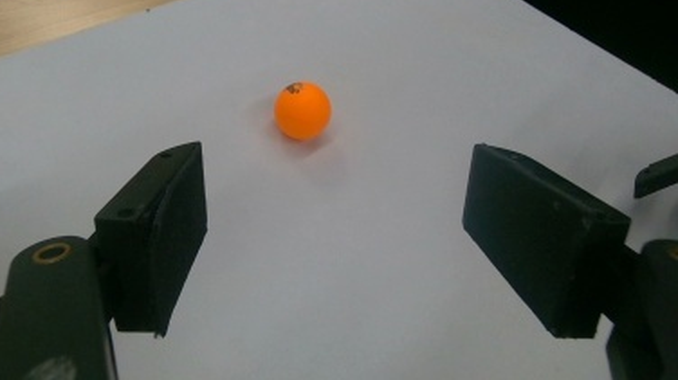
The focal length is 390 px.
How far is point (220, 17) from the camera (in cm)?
35.2
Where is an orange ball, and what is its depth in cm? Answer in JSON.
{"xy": [302, 105], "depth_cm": 26.2}
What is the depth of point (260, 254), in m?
0.233
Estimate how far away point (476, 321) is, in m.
0.234
